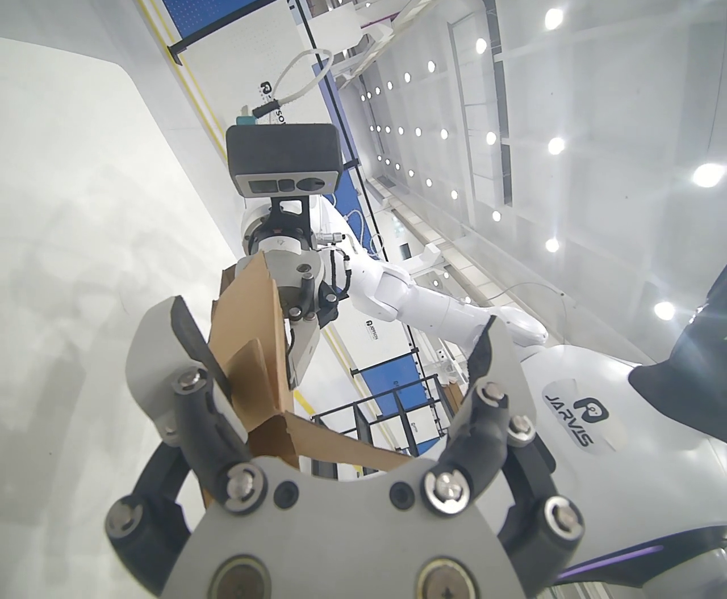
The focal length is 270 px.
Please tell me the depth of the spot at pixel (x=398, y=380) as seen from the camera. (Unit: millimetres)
Somewhere near 4028 mm.
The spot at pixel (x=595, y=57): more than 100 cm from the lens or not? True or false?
True.
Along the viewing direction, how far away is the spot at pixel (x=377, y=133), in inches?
Its depth is about 256.1 in.
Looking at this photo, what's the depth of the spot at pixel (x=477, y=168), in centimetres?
That's 492.1 cm.
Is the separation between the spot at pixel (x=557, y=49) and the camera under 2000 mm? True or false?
False.
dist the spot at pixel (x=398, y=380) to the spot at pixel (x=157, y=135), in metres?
It's about 3.998 m.
